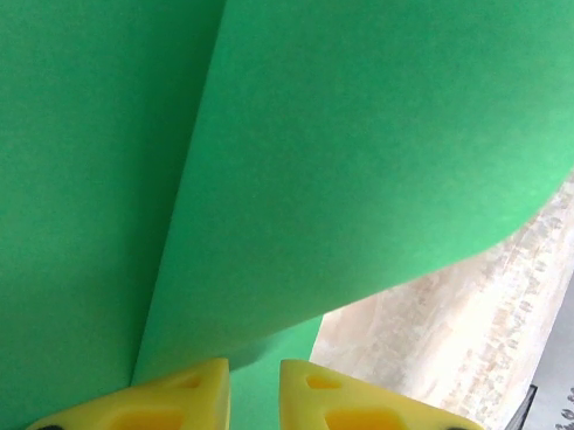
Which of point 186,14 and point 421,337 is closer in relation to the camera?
point 186,14

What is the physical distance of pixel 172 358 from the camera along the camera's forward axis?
0.081 m

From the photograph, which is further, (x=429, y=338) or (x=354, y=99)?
(x=429, y=338)

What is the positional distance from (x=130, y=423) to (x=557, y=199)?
322 millimetres

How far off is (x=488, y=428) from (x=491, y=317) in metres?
0.206

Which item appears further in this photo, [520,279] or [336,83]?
[520,279]

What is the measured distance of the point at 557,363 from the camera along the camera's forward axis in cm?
62.6

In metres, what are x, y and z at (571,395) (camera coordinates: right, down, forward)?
(0.369, 0.236, 0.627)

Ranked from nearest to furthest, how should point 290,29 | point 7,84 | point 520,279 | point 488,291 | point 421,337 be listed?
point 7,84
point 290,29
point 421,337
point 488,291
point 520,279

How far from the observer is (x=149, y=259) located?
70 millimetres

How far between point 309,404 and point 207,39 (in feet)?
0.185

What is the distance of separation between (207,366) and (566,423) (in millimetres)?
722

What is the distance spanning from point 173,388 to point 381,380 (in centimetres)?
11.4

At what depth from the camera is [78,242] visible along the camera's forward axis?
59 mm

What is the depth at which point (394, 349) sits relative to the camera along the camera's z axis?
0.558ft

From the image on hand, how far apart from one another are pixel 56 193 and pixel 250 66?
0.032m

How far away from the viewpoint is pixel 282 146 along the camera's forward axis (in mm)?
71

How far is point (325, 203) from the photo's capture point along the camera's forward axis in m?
0.076

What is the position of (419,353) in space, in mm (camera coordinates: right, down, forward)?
(54, 57, 194)

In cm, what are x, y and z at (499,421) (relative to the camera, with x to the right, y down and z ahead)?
(21.3, 20.7, 47.8)

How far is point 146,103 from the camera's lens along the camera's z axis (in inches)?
2.38

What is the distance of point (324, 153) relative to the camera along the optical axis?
72 millimetres

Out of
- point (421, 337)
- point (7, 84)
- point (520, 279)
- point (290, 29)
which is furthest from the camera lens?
point (520, 279)
